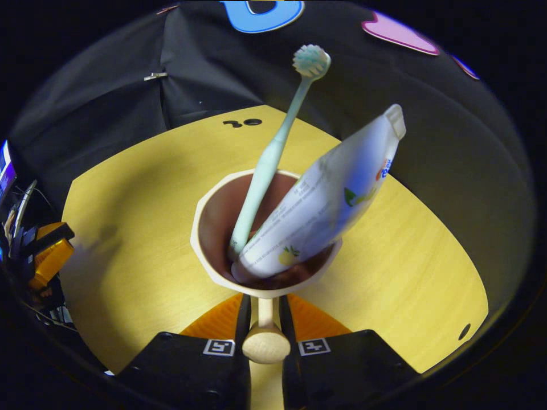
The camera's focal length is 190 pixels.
[request] whats closer to the camera the spot at (301, 318) or the spot at (315, 202)
Options: the spot at (315, 202) | the spot at (301, 318)
[reply] the spot at (315, 202)
[request] Give the depth of the spot at (401, 273) relative to the camera.
Options: 10.0cm | 19.7cm | 5.1cm | 38.8cm
[reply] 19.7cm
[request] From where this photo was taken, how far away is the spot at (394, 293)?
Options: 10.7cm | 17.8cm | 29.7cm | 49.6cm
[reply] 17.8cm
